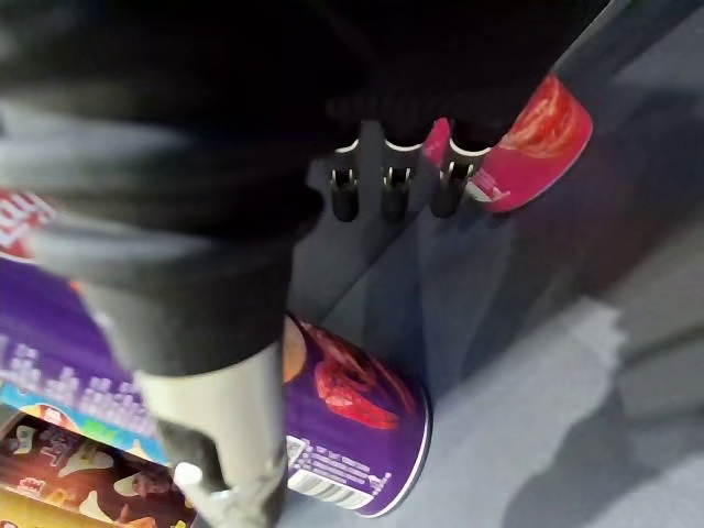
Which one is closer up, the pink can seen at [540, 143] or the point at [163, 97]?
the point at [163, 97]
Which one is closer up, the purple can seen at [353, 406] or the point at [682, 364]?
the point at [682, 364]
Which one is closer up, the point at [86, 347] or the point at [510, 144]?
the point at [86, 347]
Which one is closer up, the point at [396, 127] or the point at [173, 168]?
the point at [173, 168]
